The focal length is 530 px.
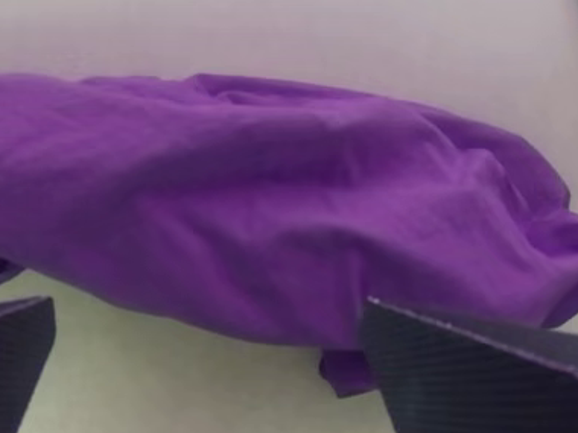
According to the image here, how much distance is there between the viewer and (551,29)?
471 mm

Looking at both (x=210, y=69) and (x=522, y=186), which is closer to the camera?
(x=210, y=69)

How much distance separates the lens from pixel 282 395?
1.086ft

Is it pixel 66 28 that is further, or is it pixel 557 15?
pixel 557 15

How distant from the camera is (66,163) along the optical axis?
21.3cm

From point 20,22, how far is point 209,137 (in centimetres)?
14.5

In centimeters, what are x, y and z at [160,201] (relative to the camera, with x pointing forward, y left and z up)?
(23.3, 5.8, 0.7)

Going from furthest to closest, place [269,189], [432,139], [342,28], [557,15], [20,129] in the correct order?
[557,15] → [342,28] → [432,139] → [269,189] → [20,129]

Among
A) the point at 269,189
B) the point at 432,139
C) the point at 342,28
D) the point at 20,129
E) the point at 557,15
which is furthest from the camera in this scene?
the point at 557,15

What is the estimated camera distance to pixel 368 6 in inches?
14.54

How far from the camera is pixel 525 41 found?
0.449 meters

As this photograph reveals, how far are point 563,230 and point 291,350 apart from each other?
226 mm

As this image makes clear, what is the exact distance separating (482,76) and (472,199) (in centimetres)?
17.2

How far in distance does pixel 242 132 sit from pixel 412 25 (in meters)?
0.215

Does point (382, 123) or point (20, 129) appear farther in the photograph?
point (382, 123)

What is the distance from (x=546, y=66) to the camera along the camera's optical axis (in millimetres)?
461

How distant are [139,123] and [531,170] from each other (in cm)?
31.6

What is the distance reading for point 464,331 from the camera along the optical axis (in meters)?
0.077

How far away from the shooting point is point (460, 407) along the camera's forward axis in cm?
7.8

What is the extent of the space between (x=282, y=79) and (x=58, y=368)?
223 millimetres

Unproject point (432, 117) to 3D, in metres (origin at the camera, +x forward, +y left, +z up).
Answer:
(0.359, -0.103, 0.068)

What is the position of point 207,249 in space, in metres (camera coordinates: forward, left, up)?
(0.239, 0.037, -0.016)

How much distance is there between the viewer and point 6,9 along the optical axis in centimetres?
26.1
